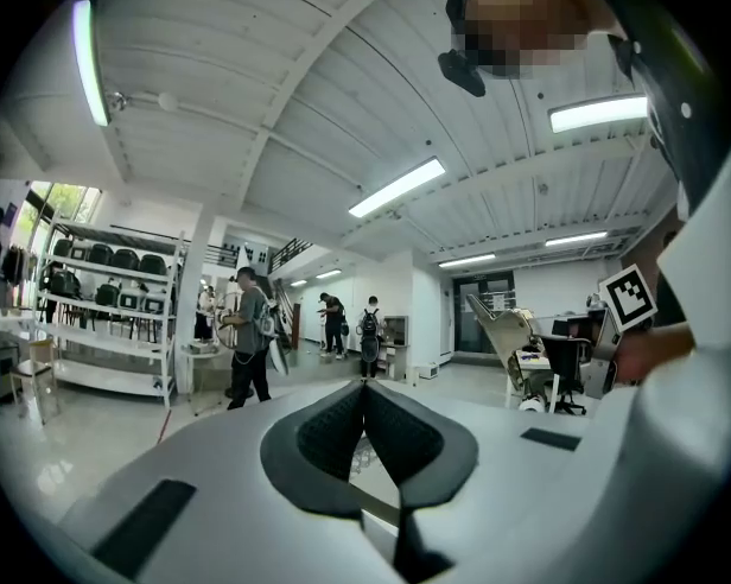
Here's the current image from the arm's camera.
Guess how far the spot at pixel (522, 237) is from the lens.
111.6 in or so.
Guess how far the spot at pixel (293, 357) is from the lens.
139.7 in or so.
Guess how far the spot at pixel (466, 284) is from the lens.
204.5 in or so.
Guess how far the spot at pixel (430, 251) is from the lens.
162.9 in or so.
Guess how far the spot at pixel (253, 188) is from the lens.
82.0 in or so.
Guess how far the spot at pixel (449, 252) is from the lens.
154.5 in or so.
